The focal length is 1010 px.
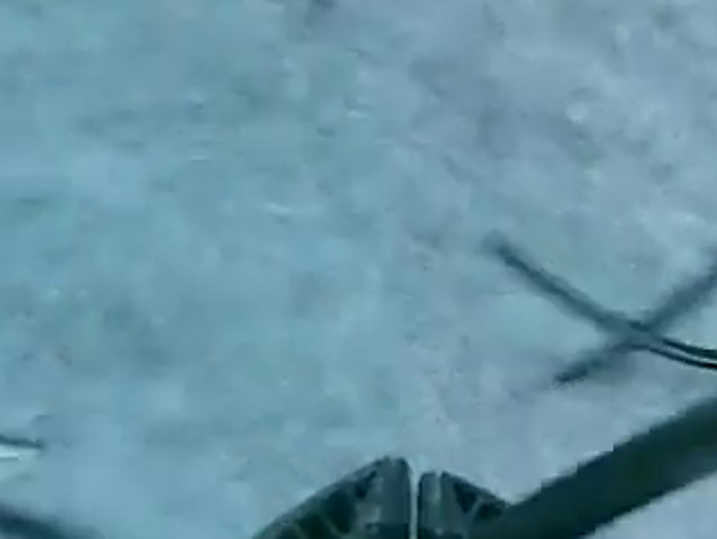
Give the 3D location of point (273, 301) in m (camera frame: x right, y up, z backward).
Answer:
(-0.019, -0.007, -0.234)

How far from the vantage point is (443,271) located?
0.755 ft

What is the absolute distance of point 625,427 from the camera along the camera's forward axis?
0.219 m

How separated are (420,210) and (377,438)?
0.053 metres

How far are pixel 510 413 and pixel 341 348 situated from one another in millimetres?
41

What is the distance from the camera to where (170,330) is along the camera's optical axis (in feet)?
0.773

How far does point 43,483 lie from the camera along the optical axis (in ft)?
0.765

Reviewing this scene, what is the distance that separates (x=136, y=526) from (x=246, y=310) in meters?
0.053

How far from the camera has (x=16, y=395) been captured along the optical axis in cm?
23.8

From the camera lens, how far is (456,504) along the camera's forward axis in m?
0.122

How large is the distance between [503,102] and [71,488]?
130 mm

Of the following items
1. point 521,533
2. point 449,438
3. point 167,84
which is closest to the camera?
point 521,533

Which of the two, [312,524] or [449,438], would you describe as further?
[449,438]

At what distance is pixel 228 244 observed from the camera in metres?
0.238

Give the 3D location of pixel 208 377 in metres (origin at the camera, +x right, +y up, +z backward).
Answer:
(-0.033, -0.024, -0.233)

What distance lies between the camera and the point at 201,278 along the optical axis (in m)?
0.237

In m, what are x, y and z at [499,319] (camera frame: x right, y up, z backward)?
(0.032, -0.011, -0.226)

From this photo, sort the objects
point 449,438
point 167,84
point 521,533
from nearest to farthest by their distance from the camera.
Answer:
point 521,533 < point 449,438 < point 167,84

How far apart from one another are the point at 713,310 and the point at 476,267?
2.14 inches

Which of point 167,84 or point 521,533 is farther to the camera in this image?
point 167,84

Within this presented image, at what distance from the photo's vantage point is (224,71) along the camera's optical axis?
0.245 m

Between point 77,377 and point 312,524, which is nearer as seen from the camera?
point 312,524
